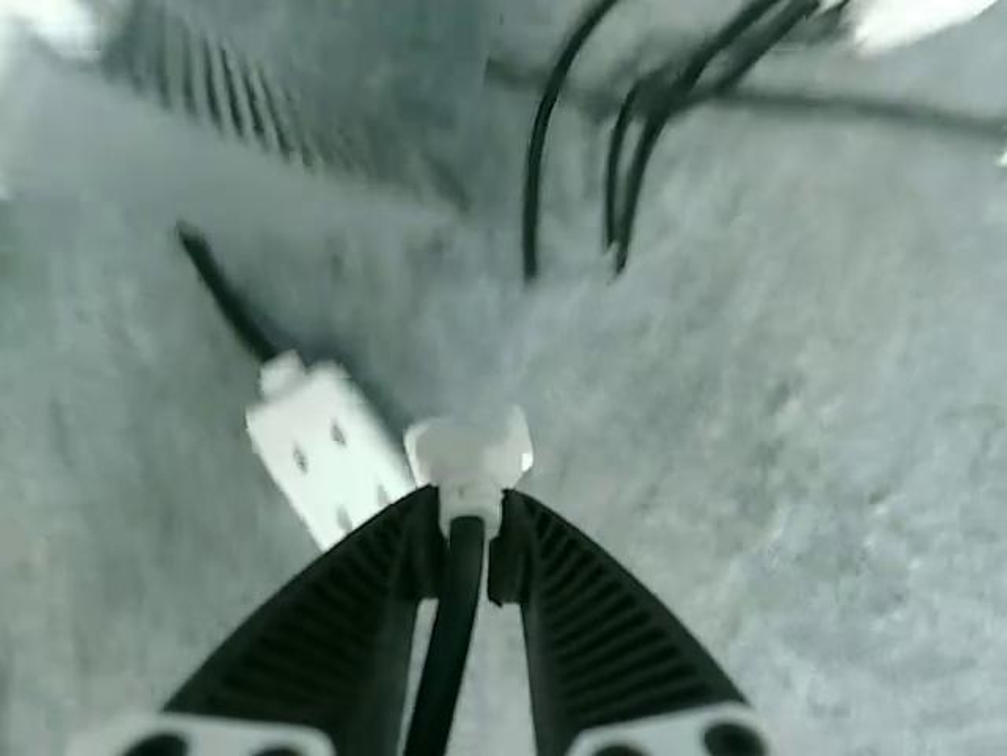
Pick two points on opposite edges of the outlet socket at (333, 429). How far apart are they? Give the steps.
Actual span ≈ 3.2 cm
Edge pixels: (269, 474), (369, 406)
Apparent span = sqrt((369 - 269)^2 + (474 - 406)^2) = 121 px
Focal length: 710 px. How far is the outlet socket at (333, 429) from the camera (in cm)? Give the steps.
Distance = focal length * actual span / apparent span = 710 * 3.2 / 121 = 18.8 cm
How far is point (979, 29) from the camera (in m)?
0.242
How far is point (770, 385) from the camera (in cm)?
22.3
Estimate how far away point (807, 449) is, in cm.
22.4
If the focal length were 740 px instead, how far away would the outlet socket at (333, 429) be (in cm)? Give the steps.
Distance = focal length * actual span / apparent span = 740 * 3.2 / 121 = 19.6 cm
